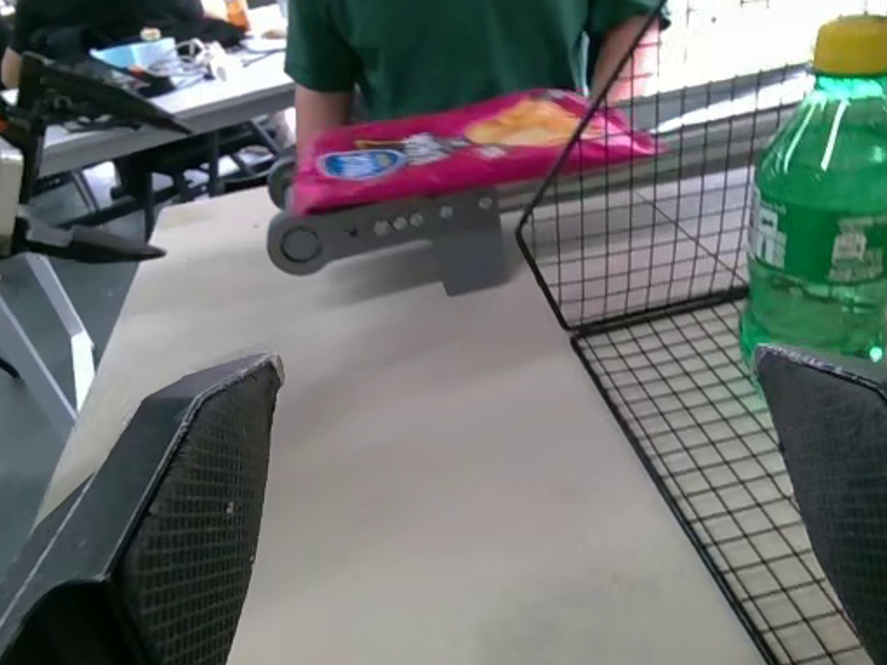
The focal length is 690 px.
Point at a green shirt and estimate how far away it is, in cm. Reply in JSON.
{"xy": [423, 16], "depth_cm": 87.0}
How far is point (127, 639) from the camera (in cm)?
6.0
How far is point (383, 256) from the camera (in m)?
0.53
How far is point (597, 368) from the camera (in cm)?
37.5
